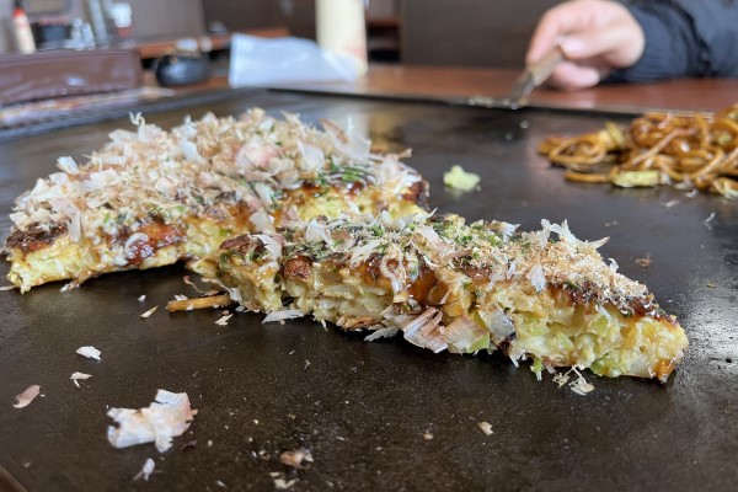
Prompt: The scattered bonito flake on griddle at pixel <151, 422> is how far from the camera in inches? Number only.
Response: 11.7

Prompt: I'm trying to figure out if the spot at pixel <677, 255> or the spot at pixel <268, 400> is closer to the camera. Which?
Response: spot at pixel <268, 400>

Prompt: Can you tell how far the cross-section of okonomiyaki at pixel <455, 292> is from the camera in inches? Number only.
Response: 12.7

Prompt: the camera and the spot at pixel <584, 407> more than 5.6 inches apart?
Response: yes

